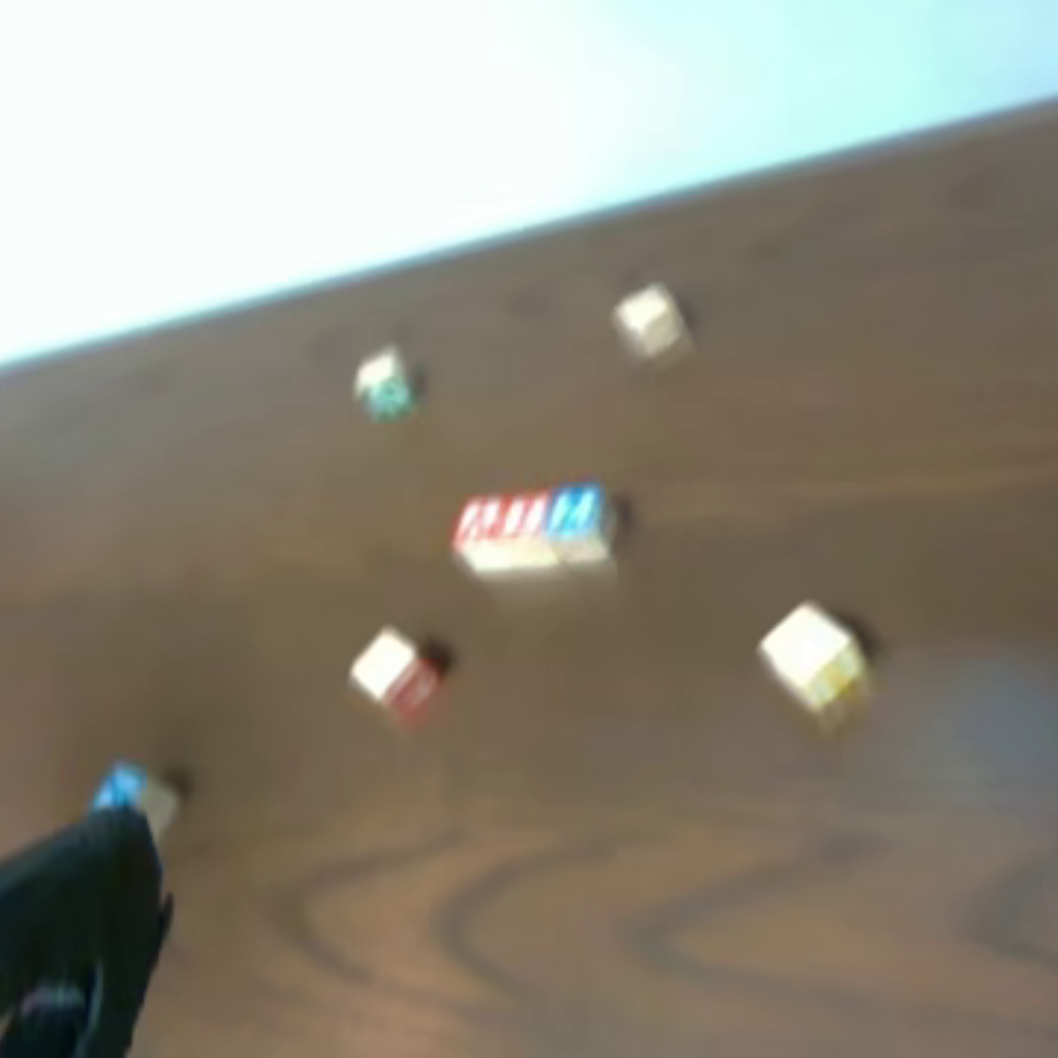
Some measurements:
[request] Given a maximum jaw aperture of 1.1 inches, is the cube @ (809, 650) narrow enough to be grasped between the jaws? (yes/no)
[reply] No
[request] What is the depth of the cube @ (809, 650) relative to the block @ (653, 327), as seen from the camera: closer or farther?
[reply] closer
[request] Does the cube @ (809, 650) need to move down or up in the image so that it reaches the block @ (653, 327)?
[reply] up
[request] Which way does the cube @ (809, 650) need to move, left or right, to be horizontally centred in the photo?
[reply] left
